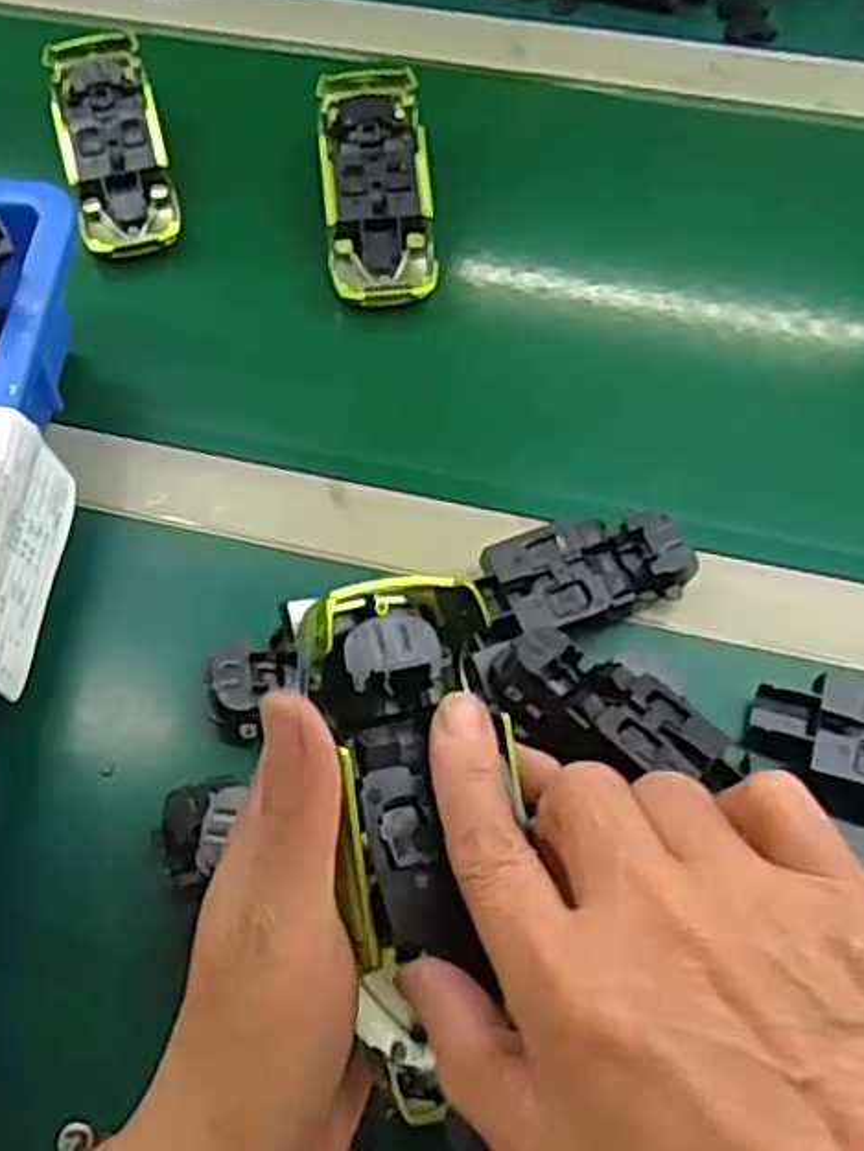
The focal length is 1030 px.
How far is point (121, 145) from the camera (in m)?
0.551
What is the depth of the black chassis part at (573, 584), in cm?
42.4
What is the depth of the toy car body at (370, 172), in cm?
53.9
